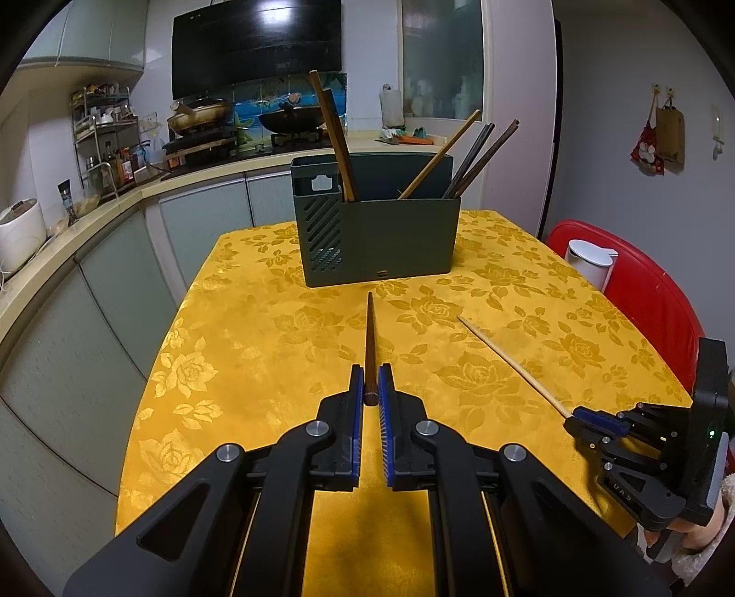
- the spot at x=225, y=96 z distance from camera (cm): 101.9
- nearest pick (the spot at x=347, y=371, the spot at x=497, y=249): spot at x=347, y=371
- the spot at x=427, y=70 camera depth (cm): 91.2
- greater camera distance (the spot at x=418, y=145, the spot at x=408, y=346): spot at x=418, y=145
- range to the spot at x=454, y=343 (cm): 28.8
